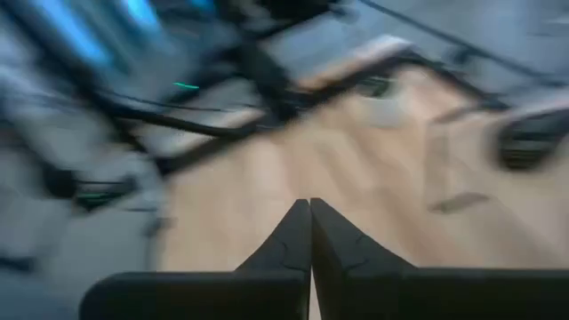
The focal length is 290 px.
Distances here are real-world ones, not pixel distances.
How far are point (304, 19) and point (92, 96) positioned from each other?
66.0cm

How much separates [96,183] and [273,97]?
0.56 meters

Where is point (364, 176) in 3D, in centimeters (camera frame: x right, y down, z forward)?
(15.5, 2.6, 54.2)

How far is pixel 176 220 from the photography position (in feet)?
2.11

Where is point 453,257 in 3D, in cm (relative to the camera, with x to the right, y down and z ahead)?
(23.5, 13.0, 39.3)

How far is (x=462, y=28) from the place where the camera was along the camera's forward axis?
6.918 ft

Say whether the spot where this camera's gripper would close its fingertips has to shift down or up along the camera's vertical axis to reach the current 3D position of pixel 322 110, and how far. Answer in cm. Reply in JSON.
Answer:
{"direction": "up", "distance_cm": 15.0}

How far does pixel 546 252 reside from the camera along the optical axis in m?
0.36

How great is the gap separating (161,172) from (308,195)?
434mm

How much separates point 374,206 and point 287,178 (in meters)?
0.19

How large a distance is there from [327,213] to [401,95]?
653 millimetres

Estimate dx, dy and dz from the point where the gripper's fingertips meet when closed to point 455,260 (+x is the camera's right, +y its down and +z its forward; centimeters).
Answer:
(22.5, 11.6, 28.1)

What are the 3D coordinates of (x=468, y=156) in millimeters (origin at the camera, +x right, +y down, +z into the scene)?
(321, -11, 493)

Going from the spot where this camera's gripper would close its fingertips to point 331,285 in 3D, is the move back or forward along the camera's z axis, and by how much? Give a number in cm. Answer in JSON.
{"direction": "back", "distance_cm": 3.5}

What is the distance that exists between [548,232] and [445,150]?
19.0 cm

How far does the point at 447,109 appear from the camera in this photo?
583mm

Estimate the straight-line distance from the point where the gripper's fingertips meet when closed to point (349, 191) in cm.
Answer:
43.8

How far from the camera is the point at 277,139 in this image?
0.72 metres

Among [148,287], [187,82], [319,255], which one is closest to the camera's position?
[148,287]

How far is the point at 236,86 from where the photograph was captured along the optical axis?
1.00 metres

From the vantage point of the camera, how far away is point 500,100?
0.54 meters

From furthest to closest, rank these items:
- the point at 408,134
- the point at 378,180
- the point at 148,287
the point at 408,134 → the point at 378,180 → the point at 148,287

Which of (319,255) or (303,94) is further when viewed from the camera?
(303,94)

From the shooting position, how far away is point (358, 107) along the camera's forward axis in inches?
27.12

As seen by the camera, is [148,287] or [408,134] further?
[408,134]

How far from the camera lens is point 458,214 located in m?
0.43

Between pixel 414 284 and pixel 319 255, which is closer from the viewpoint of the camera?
pixel 414 284
